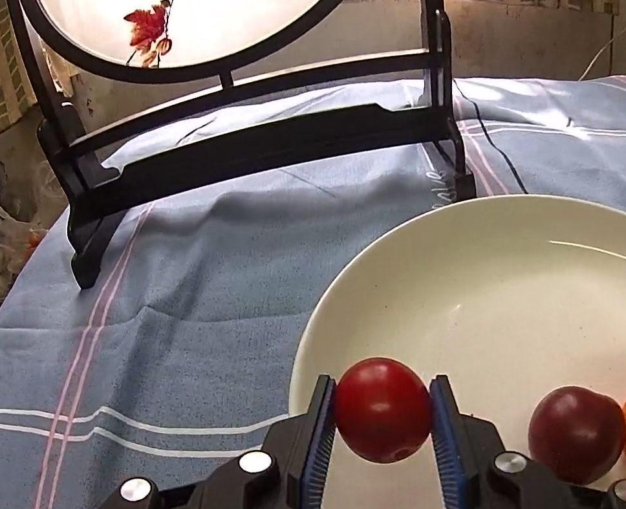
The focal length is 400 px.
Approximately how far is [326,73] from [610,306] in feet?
0.86

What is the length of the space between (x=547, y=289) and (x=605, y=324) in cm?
4.2

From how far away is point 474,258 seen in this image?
0.22 meters

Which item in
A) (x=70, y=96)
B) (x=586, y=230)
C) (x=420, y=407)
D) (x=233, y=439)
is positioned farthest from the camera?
(x=70, y=96)

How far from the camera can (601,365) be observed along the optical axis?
158 millimetres

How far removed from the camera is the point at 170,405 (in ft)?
0.67

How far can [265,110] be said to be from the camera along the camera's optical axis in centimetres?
50.6

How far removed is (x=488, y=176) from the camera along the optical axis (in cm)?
31.5

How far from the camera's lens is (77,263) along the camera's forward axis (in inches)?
12.63

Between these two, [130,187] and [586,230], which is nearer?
[586,230]

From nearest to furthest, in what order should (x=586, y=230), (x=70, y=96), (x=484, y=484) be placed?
1. (x=484, y=484)
2. (x=586, y=230)
3. (x=70, y=96)

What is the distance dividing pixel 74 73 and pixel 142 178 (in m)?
0.89

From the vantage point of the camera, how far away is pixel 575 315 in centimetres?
18.4

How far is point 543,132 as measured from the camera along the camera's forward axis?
361 mm

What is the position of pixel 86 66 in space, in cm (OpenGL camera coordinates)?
(-19.1, 15.4, -26.2)

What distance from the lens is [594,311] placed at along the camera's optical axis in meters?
0.18

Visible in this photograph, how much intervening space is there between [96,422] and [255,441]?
0.319 feet

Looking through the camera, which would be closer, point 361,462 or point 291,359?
point 361,462

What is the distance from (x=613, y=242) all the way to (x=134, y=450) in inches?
12.20

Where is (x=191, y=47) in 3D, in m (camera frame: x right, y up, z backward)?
(-0.102, 0.164, -0.276)

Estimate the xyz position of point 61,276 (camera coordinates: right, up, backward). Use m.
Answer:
(-0.251, -0.015, -0.337)

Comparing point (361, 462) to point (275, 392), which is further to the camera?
point (275, 392)

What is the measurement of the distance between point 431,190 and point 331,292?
6.53 inches
